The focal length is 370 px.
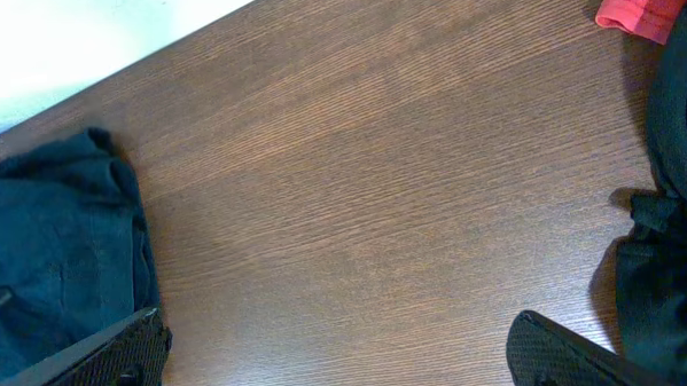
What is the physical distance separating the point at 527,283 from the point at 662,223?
101mm

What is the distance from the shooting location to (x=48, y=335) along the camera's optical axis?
15.68 inches

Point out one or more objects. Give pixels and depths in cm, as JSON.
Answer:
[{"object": "navy garment", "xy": [43, 251], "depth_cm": 40.6}]

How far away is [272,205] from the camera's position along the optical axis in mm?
362

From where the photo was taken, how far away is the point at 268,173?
1.189 feet

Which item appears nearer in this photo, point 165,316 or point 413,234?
point 413,234

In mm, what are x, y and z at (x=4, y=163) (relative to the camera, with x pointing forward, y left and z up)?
(450, 421, 37)

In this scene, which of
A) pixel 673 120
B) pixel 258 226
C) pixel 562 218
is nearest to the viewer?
pixel 673 120

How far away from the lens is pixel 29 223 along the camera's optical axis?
0.410 metres

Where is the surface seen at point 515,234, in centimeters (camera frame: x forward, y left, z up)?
(30.4, -14.0, -3.4)

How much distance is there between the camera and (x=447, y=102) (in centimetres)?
31.6

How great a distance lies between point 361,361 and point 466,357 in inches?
3.62

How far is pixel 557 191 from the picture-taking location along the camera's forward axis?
0.968 feet

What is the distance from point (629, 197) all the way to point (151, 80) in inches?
17.96

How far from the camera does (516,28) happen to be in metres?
0.300

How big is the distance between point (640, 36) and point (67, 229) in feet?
1.839

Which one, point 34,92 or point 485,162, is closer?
point 485,162

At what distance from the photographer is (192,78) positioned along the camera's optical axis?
0.383m
